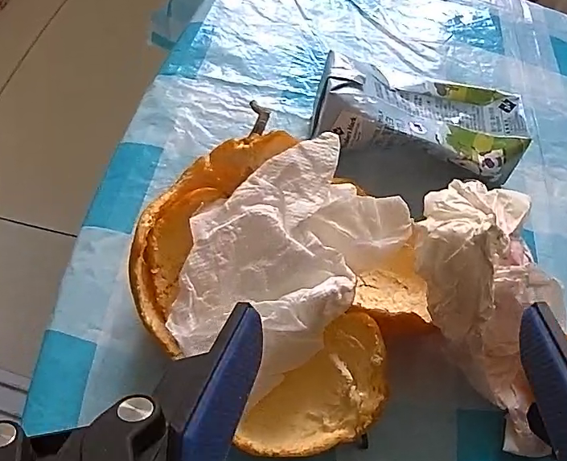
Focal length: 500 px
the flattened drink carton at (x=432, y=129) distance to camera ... 25.8 centimeters
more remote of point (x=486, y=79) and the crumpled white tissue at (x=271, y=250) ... point (x=486, y=79)
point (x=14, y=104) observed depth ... 82.3 centimeters
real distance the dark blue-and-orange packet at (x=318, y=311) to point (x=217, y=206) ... not in frame
